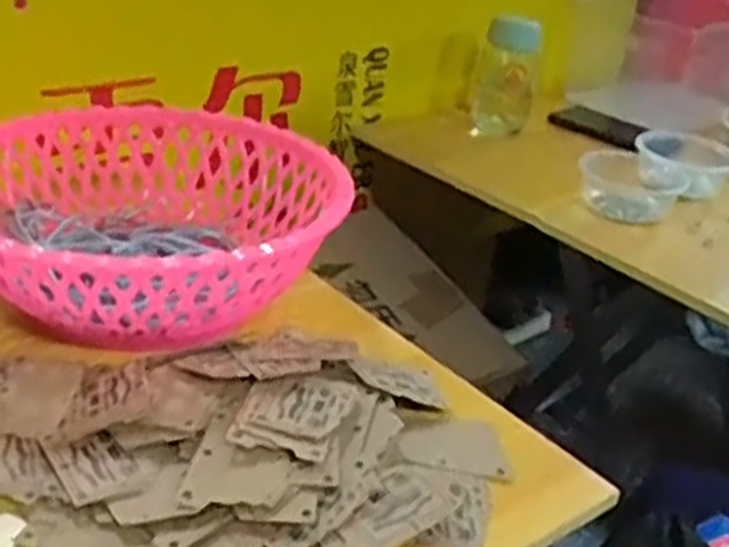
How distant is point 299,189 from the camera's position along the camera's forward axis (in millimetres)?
781

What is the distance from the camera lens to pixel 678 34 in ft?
4.57

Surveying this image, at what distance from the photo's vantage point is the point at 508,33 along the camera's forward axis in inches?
47.88

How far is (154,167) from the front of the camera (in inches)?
32.62

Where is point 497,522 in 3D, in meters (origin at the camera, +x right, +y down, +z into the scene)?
(0.078, 0.147, 0.542)

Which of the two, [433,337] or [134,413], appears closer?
[134,413]

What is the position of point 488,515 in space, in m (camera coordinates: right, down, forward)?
(0.074, 0.144, 0.544)

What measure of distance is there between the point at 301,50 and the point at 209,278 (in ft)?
1.82

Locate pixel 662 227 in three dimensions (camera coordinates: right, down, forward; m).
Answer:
(0.323, -0.050, 1.002)

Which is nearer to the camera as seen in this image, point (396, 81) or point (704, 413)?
point (396, 81)

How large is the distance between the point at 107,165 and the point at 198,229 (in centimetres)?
11.9

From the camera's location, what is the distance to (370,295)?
107.7 centimetres

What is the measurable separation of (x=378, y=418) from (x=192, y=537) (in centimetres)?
15.1

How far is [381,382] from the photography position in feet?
2.05

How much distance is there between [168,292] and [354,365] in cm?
13.4

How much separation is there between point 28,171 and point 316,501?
0.42 metres

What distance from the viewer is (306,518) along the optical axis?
50.0 cm

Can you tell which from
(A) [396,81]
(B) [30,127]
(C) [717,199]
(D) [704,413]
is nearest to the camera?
(B) [30,127]

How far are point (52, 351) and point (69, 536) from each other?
0.19 metres

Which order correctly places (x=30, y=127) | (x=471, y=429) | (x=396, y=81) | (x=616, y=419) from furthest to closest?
(x=616, y=419) > (x=396, y=81) > (x=30, y=127) > (x=471, y=429)

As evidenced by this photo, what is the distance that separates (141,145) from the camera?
828mm

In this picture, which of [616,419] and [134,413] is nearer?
[134,413]

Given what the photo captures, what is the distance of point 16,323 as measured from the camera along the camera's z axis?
0.67 meters
